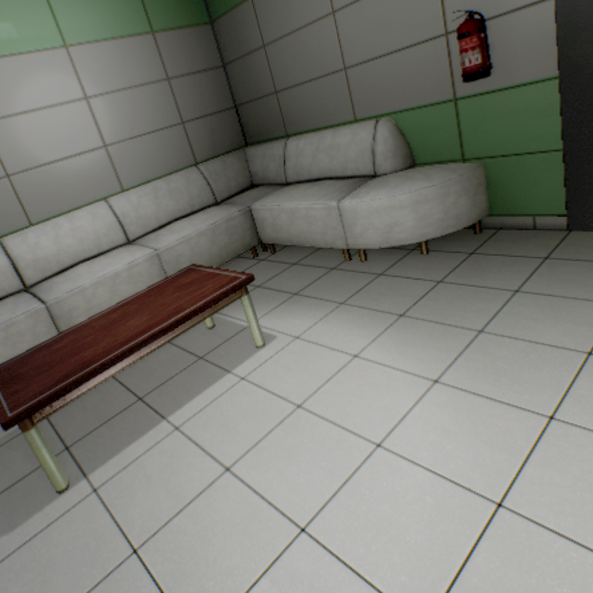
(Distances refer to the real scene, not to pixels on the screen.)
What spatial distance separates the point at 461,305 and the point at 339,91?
2545mm

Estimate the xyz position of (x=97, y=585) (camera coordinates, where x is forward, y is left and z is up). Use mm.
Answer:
(1696, 789, -1123)

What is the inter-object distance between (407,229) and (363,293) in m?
0.68

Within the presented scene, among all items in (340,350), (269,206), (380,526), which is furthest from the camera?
(269,206)

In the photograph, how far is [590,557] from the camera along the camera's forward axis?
1.47 m

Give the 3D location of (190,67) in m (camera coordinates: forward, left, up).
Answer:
(4.73, 1.25, 2.71)

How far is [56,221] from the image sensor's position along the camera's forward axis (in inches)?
152

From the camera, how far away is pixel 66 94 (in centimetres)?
385

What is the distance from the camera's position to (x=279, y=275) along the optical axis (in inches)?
162

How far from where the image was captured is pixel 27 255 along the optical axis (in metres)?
3.66

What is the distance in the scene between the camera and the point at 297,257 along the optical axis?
4.42 metres

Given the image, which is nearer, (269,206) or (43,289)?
(43,289)

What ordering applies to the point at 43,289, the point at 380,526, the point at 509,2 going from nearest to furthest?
the point at 380,526 → the point at 509,2 → the point at 43,289

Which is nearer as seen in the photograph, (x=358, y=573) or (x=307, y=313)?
(x=358, y=573)

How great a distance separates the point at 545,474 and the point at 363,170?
9.81 feet

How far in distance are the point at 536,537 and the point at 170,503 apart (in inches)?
55.5

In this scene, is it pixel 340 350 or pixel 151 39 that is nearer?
pixel 340 350

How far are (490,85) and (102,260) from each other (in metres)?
3.55

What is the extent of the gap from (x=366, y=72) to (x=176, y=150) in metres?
2.25

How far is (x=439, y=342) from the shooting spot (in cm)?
259

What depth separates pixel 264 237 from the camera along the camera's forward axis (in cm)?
461

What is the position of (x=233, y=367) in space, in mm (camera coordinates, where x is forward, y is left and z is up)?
(2859, 432, -459)

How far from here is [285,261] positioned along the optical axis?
4406mm
